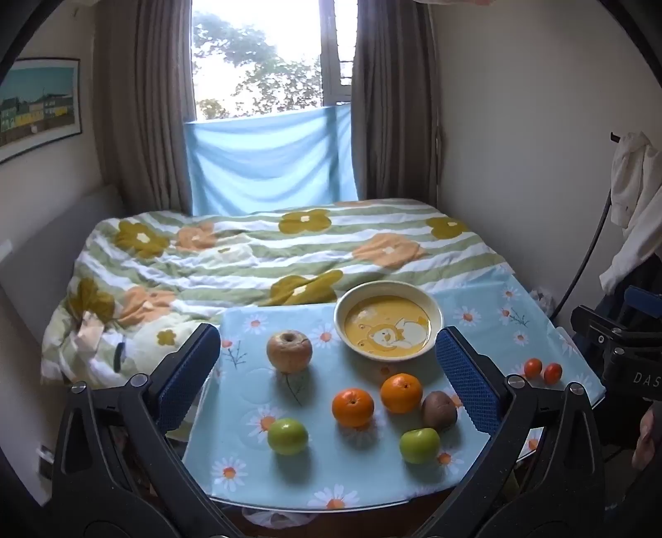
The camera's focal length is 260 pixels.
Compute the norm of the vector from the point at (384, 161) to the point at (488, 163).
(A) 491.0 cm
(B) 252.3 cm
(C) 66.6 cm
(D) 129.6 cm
C
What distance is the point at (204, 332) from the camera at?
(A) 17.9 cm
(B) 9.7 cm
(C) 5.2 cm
B
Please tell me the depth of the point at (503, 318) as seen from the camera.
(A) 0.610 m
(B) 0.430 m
B
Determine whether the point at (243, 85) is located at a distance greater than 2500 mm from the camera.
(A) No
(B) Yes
A
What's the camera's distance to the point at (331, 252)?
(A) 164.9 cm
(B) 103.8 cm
B
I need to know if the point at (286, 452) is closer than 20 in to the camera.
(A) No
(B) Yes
B
